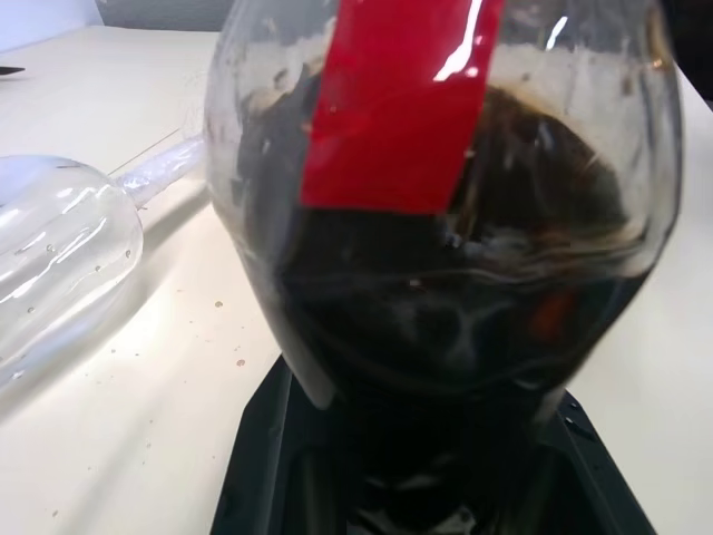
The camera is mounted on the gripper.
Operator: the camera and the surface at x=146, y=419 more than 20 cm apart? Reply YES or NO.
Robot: NO
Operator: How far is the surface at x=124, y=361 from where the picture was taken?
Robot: Around 16.4 cm
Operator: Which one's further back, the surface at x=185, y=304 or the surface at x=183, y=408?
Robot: The surface at x=185, y=304
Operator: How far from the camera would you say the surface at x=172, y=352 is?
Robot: Around 16.6 cm
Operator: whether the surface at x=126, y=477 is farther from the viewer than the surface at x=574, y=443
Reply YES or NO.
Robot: YES
